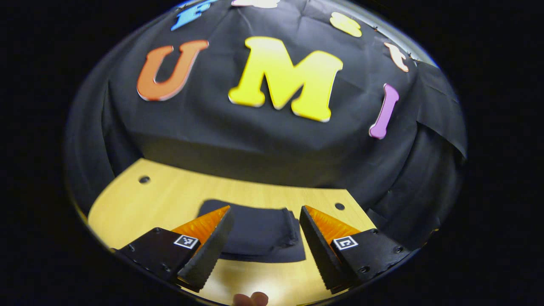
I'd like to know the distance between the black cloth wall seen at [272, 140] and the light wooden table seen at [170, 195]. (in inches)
15.5
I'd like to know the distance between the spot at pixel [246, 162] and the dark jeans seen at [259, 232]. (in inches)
10.2
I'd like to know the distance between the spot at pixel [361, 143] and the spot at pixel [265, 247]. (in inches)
21.7
